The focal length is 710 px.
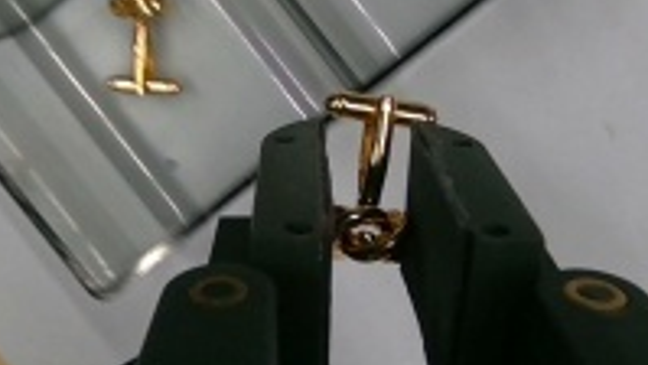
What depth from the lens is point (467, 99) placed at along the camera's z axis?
0.17 m

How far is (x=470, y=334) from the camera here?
0.257 ft

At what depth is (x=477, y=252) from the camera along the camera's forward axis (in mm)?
75

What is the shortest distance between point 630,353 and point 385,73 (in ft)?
0.37

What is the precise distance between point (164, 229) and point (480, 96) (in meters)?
0.08

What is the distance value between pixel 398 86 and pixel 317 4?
0.089 ft

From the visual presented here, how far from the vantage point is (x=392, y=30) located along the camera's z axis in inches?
6.51

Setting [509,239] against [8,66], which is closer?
[509,239]

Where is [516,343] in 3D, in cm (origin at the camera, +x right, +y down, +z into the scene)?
(2.1, 1.7, 7.8)

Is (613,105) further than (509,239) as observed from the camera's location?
Yes

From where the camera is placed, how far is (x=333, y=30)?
165 mm

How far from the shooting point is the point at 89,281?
17.1 cm

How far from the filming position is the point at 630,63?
16.8cm

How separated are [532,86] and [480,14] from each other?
0.02 meters

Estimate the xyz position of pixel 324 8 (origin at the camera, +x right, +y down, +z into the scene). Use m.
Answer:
(0.000, -0.041, 0.164)

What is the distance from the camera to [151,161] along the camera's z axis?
168 mm

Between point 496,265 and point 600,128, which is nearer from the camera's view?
point 496,265

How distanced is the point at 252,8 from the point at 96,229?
0.07 meters

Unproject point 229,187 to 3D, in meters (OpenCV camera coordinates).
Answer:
(-0.023, 0.001, 0.169)

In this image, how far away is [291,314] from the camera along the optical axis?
7.7 centimetres
